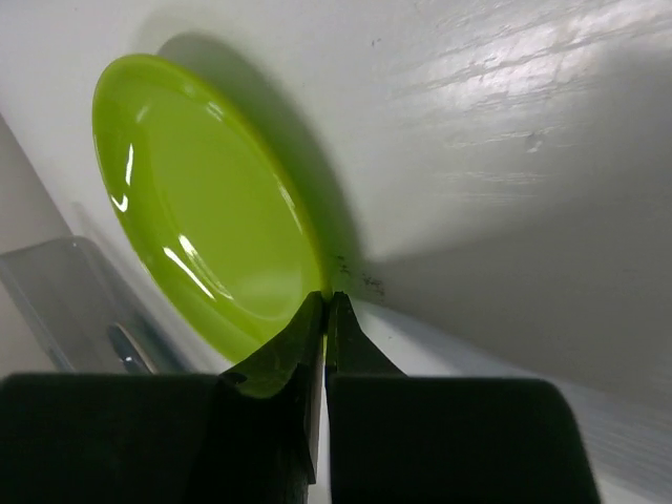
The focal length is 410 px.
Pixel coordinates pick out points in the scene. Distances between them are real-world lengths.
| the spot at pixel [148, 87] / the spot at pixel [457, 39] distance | 13 cm. |
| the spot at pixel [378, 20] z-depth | 9 cm. |
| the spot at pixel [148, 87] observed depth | 16 cm. |
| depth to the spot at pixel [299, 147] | 13 cm. |
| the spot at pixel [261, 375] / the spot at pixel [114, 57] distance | 19 cm. |
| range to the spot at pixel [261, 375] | 8 cm. |
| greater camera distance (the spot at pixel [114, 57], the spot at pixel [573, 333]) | The spot at pixel [114, 57]. |
